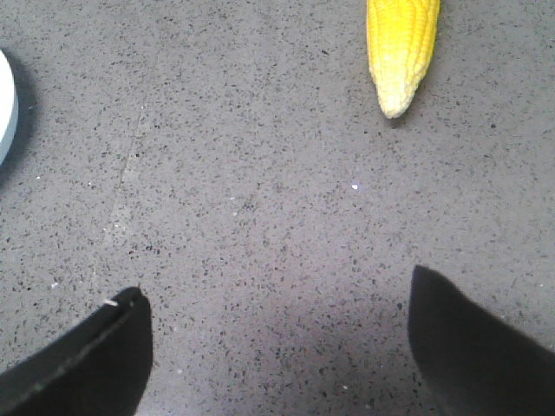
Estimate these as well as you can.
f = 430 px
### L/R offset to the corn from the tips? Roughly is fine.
Right by 8 cm

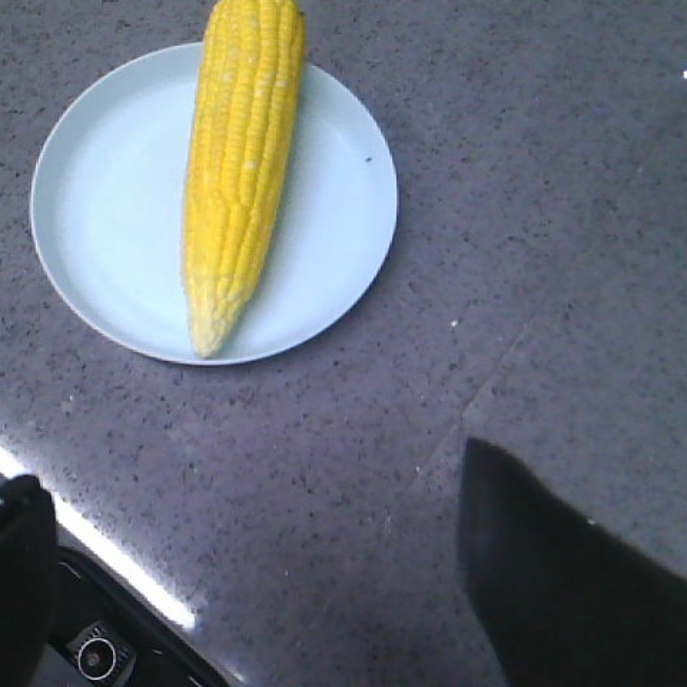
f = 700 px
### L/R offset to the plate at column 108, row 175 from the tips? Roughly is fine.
Left by 8 cm

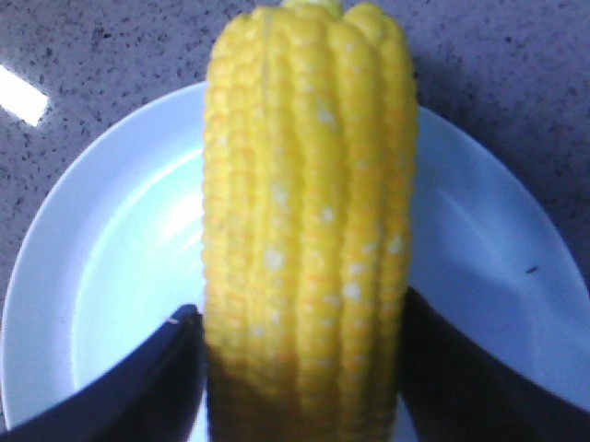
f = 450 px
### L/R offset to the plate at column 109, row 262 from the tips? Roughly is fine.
Left by 7 cm

